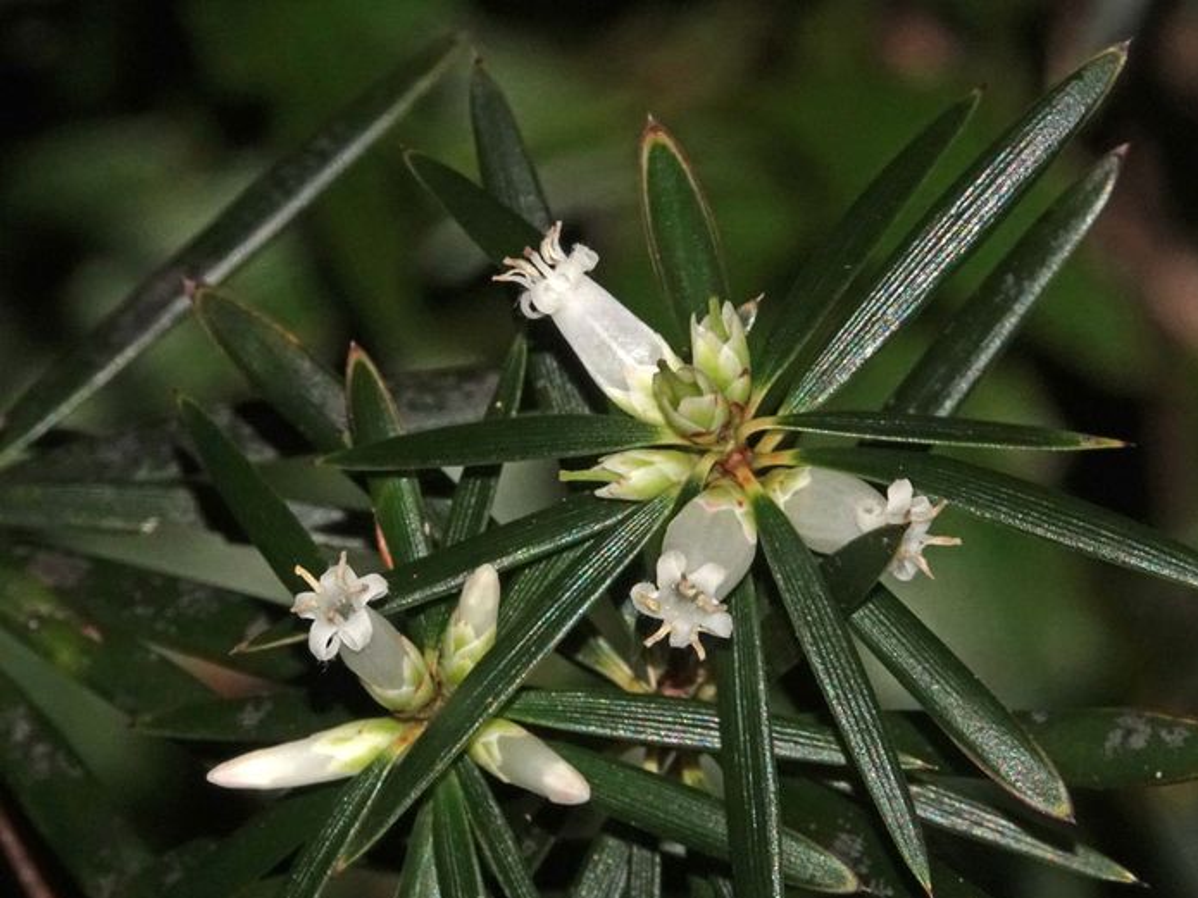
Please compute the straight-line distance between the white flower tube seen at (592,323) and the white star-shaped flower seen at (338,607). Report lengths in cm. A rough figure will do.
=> 2 cm.
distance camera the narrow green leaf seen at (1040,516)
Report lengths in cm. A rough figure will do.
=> 11 cm.
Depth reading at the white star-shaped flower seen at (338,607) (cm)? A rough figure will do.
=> 11 cm.
